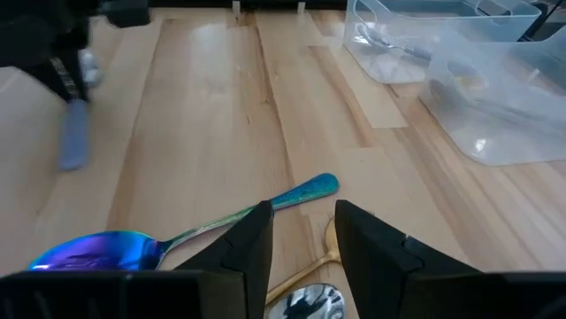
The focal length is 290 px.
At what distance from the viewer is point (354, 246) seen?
87 millimetres

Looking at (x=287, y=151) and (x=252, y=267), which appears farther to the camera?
(x=287, y=151)

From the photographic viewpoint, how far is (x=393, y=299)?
6.5cm

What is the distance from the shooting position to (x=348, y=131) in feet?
0.945

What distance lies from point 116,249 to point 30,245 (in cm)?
7.2

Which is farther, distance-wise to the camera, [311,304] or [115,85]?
[115,85]

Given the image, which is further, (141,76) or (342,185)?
(141,76)

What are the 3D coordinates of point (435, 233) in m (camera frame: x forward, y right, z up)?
(0.218, 0.118, -0.055)

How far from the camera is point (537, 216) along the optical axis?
0.774ft

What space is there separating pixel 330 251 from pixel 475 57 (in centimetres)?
21.8

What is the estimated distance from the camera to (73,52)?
0.236 meters

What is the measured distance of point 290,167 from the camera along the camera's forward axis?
0.825 ft

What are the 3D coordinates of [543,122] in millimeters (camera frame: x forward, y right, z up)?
(285, 262, 38)

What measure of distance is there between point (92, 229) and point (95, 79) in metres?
0.196

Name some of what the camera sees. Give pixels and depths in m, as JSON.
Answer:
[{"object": "teal handle", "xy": [292, 195], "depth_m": 0.227}, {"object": "gold handle", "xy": [305, 269], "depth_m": 0.191}]

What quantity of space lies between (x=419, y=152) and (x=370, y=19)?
19.1 cm

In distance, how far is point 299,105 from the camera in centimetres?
31.1

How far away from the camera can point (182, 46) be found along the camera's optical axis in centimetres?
37.8
